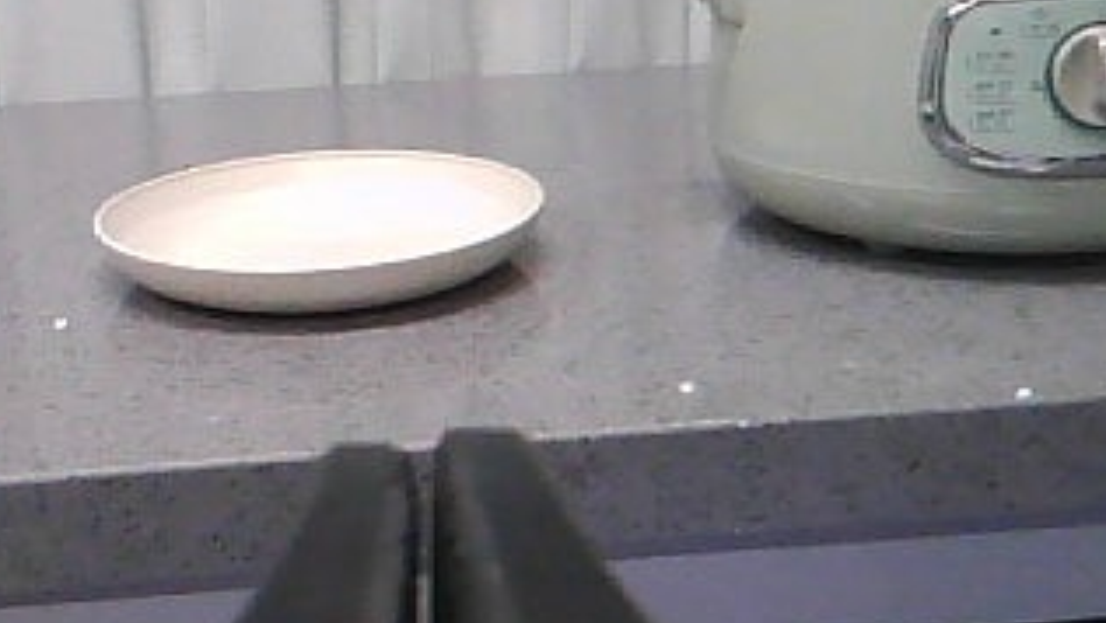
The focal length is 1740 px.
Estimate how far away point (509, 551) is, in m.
0.10
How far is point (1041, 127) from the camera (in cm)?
65.4
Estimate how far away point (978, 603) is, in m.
0.59
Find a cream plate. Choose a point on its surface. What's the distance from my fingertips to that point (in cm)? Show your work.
Where the fingertips would meet: pixel (419, 552), depth ≈ 12.0 cm
Cream plate: pixel (320, 222), depth ≈ 78.7 cm
Ahead = object depth − fingertip depth = 78.7 − 12.0 = 66.7 cm
Right of the fingertips ≈ -4.3 cm
Down from the fingertips ≈ 1.7 cm
Total distance = √(ahead² + right² + down²) = √(66.7² + (-4.3)² + 1.7²) = 66.9 cm
